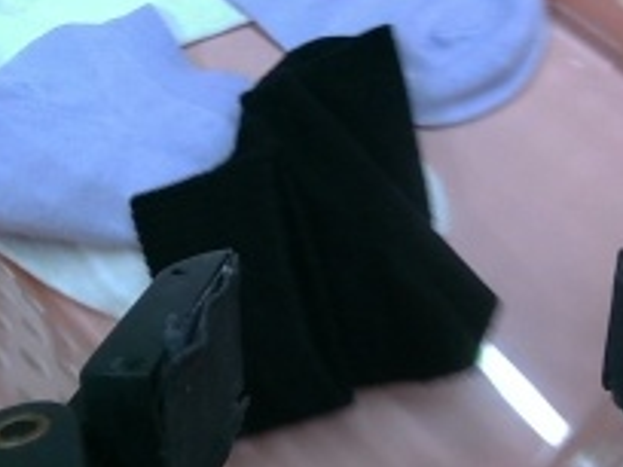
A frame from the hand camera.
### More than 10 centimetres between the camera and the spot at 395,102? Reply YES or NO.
YES

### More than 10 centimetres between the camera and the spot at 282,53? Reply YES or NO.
YES

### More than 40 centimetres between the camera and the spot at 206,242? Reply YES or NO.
NO

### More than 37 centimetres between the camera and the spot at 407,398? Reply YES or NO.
NO

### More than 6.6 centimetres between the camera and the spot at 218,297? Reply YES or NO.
YES

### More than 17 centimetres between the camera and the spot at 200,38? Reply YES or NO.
YES

